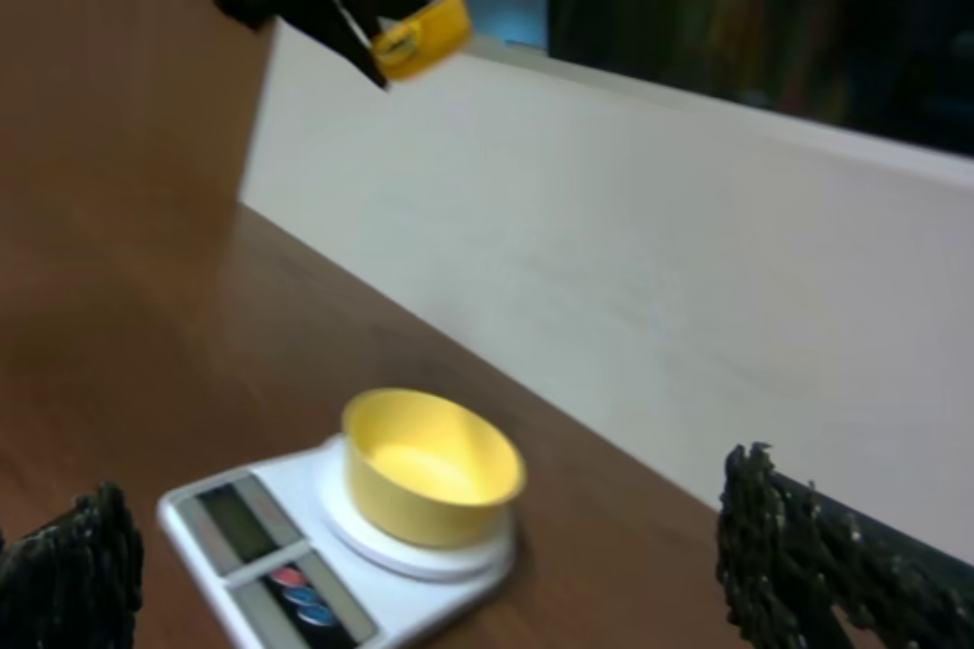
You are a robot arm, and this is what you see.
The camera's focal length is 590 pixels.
(1) Is the pale yellow bowl at pixel (435, 462) narrow enough for the jaws at an opening of 0.2 metres? Answer yes or no.
Solution: yes
(2) Does the white scale at pixel (314, 585) need to be pushed right or left to be horizontally centred in the photo?
Solution: right
(3) How should the white scale at pixel (314, 585) be displaced, using the camera's left/right, up/down and forward/back directions, so that it sits where the pale yellow bowl at pixel (435, 462) is? Use m. A rough figure will do.
Solution: right by 0.07, up by 0.04, forward by 0.10
